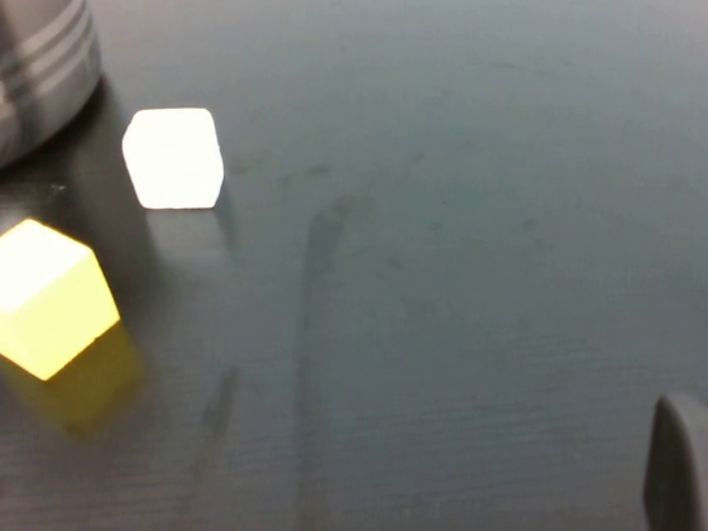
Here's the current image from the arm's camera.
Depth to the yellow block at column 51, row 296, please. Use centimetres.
about 29.0 centimetres

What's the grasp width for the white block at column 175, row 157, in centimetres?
about 4.5 centimetres

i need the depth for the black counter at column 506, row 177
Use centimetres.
about 39.2 centimetres

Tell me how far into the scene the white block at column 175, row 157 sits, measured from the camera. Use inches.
about 14.2 inches

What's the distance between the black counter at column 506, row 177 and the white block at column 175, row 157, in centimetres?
about 16.3 centimetres

